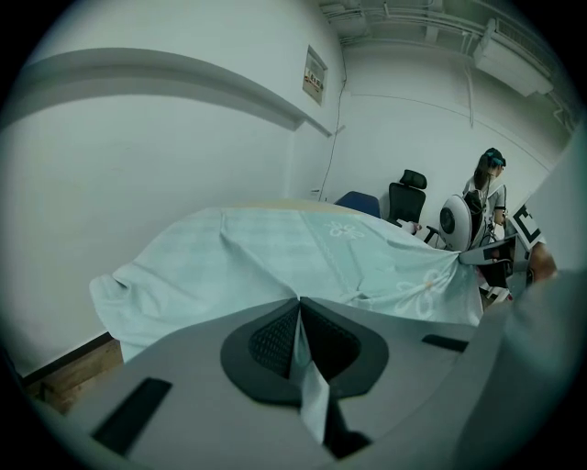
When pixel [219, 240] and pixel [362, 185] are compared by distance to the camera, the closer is pixel [219, 240].
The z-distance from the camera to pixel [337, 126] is 1478 mm.
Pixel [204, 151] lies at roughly 644 mm from the camera.
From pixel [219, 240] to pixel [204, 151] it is 660 mm.
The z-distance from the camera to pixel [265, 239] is 368 mm.
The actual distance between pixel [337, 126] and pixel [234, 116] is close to 1386 mm.
